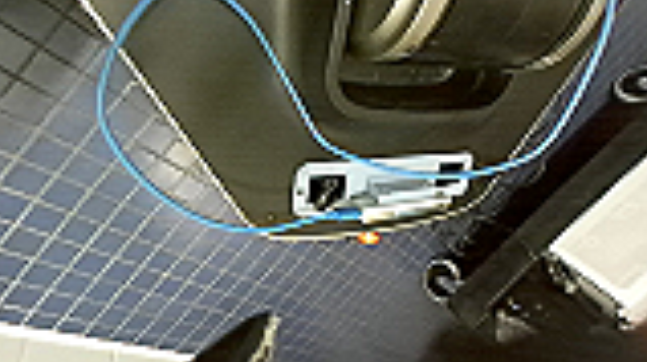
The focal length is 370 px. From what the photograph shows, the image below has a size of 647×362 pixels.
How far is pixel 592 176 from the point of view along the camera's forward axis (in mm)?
967

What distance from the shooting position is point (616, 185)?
924 mm

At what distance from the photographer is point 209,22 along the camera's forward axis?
0.245 metres

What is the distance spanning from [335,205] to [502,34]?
7.50 inches

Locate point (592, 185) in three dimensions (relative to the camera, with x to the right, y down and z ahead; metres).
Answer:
(0.710, 0.011, 0.955)

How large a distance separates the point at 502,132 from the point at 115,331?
2.577 ft

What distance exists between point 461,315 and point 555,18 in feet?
2.808

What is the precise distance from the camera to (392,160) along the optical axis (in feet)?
1.189

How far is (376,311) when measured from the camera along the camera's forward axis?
1133mm

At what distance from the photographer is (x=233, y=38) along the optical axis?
25.6cm

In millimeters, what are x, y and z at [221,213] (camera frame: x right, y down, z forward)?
(-196, 63, 699)

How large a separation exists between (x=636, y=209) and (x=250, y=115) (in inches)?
40.58

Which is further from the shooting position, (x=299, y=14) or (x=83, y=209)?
(x=83, y=209)

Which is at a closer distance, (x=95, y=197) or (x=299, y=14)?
(x=299, y=14)

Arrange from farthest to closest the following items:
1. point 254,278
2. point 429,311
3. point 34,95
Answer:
point 429,311 > point 254,278 > point 34,95

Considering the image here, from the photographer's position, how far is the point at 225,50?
0.841 feet

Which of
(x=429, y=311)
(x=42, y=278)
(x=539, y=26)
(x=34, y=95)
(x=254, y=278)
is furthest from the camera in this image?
(x=429, y=311)

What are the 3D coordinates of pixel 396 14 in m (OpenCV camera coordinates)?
(0.044, -0.101, 0.222)

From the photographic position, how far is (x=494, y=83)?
0.372 meters

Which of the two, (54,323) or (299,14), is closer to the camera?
(299,14)

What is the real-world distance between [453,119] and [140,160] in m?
0.480

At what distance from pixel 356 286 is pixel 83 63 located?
813 millimetres

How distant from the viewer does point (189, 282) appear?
0.749 meters
